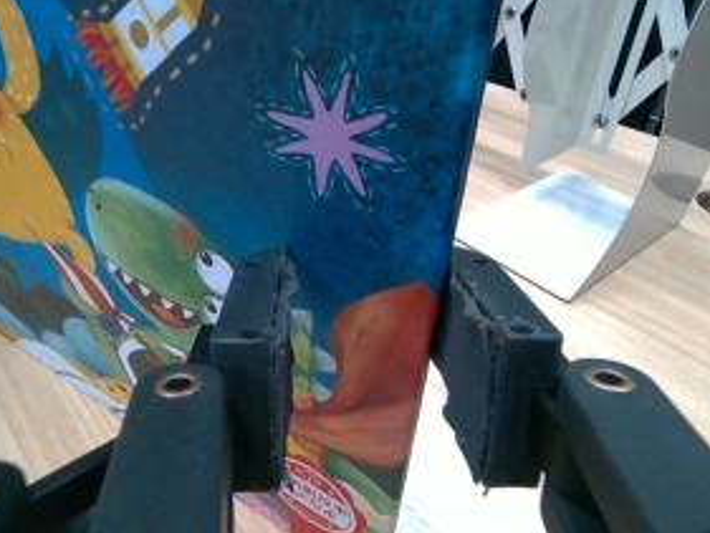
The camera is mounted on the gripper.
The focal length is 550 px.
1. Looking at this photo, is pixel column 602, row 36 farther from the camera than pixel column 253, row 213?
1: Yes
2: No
1
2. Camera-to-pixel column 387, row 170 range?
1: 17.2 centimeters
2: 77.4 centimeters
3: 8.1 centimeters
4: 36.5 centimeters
3
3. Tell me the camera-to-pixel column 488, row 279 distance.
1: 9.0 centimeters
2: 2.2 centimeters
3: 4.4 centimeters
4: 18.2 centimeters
1
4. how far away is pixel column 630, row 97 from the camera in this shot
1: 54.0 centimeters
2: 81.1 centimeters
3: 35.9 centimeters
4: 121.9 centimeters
3
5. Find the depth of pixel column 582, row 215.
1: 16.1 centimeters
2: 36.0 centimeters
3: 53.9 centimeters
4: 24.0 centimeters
2
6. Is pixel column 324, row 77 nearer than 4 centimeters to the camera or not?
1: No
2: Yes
1
